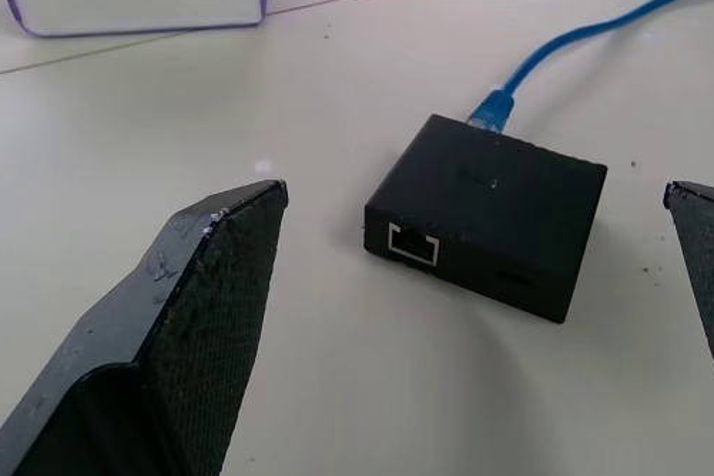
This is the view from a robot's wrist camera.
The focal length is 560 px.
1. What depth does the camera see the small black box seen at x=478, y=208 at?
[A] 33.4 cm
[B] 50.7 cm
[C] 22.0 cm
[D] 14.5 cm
D
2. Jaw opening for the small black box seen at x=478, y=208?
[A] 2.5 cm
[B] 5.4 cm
B
